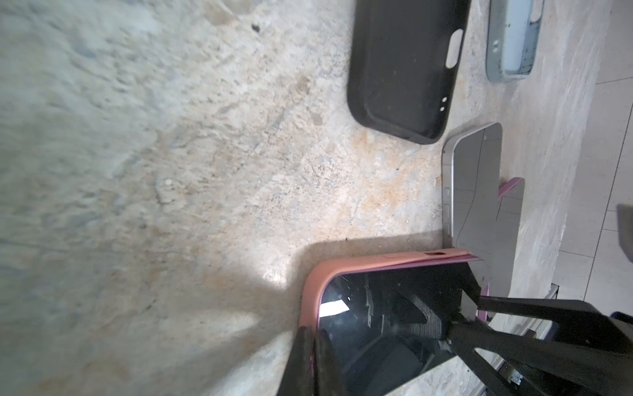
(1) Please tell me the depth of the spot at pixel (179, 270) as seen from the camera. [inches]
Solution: It's about 2.9 in away.
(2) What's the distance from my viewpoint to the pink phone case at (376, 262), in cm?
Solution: I'd estimate 11.2 cm.
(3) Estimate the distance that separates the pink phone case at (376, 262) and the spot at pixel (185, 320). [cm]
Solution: Just about 8.7 cm.
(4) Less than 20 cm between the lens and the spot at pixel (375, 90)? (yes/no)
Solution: yes
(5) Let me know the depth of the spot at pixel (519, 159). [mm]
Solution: 245 mm or so.
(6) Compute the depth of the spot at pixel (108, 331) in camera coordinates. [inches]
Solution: The depth is 2.6 in.
